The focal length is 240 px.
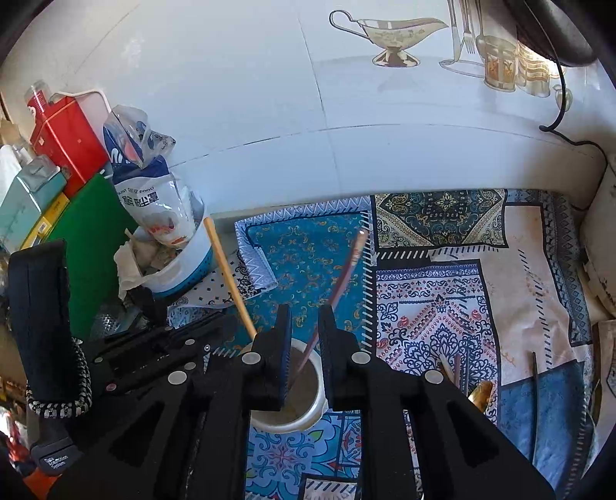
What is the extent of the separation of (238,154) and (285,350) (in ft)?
1.06

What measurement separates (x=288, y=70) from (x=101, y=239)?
0.42m

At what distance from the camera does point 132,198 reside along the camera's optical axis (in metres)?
0.28

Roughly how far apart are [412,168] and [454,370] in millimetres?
282

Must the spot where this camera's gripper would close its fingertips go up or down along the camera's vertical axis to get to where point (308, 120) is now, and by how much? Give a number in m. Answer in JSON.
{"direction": "up", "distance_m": 0.213}

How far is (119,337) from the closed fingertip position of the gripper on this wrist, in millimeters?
149

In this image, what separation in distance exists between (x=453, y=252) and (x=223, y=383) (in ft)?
1.19

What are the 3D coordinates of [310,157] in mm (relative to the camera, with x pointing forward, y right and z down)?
(326, 13, -141)

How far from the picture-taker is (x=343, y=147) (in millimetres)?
304

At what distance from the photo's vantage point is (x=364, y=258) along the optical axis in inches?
13.98

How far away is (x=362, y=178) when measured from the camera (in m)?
0.34

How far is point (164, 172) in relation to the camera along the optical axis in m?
0.25

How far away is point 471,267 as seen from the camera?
11.58 inches

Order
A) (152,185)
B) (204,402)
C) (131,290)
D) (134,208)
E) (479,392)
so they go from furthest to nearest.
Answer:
(131,290) > (134,208) > (152,185) > (479,392) > (204,402)

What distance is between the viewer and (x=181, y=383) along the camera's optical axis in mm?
64

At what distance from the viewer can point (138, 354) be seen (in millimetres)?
130

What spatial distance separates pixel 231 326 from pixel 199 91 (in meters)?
0.30

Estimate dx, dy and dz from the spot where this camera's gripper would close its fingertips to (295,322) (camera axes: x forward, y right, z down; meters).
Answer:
(0.193, -0.009, 0.058)

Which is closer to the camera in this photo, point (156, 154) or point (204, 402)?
point (204, 402)

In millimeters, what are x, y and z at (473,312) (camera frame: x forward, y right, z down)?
(257, 236, 80)

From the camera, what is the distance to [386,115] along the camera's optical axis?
0.827ft

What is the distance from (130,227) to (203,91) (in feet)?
1.01

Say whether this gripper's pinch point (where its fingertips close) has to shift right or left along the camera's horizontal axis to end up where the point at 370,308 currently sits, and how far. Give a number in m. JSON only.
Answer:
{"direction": "right", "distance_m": 0.093}

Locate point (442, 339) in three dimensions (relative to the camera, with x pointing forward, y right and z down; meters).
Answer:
(0.251, 0.181, 0.109)

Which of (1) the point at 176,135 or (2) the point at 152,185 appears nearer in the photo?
(2) the point at 152,185

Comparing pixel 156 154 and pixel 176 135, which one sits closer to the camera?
pixel 156 154

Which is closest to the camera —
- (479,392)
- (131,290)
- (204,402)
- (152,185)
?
(204,402)
